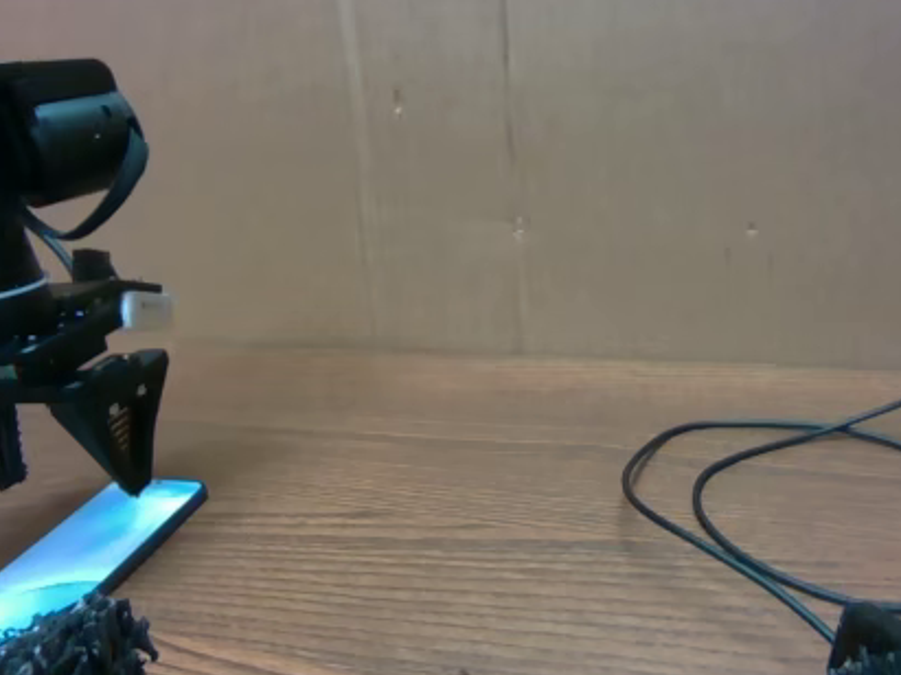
### Of the left or right border of the picture, which does the phone sit away from? Return JSON.
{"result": "right"}

### As the wrist camera sees it, which direction, right or left, brings the gripper toward contact with the phone? Return JSON.
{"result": "left"}

